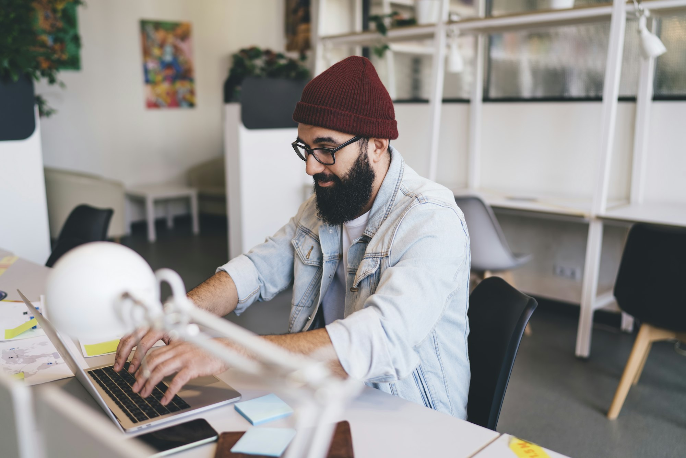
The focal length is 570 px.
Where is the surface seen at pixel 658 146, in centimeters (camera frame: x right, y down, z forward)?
(179, -47, 323)

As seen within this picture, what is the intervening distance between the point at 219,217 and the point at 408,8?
131 inches

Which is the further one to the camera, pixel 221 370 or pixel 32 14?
pixel 32 14

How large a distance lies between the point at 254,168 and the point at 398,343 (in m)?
3.03

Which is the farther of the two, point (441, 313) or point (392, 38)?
point (392, 38)

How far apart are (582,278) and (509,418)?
5.29 feet

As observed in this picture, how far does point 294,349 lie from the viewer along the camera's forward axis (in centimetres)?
105

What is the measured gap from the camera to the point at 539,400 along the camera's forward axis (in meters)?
2.52

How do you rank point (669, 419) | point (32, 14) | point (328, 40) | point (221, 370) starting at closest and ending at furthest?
1. point (221, 370)
2. point (669, 419)
3. point (328, 40)
4. point (32, 14)

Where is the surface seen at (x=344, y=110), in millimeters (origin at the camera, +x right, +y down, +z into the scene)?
(4, -272, 1301)

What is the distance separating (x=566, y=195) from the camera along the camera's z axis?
363 centimetres

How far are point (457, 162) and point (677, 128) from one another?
4.74ft

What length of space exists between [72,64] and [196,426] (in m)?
5.77

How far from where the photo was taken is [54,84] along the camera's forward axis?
18.9ft

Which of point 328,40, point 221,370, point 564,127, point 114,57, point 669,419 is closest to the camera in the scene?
point 221,370

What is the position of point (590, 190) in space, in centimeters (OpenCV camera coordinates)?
(153, -24, 353)

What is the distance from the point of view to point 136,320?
50 centimetres

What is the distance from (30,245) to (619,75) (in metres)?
3.44

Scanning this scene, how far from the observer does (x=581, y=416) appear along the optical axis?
2387 mm

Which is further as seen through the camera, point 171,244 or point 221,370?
point 171,244

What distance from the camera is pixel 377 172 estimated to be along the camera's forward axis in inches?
55.3

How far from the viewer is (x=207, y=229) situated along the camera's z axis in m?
6.30

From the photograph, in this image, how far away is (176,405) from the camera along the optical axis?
1041 mm
